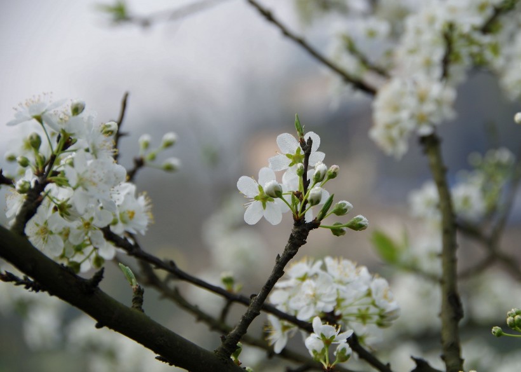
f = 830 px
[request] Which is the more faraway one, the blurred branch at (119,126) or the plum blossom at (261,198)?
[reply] the blurred branch
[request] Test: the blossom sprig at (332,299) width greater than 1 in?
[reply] yep
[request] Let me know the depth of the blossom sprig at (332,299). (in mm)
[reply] 392 mm
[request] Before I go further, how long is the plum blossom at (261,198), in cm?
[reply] 2 cm
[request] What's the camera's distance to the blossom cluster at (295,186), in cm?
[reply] 36 cm
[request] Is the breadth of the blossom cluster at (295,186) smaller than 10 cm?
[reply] yep
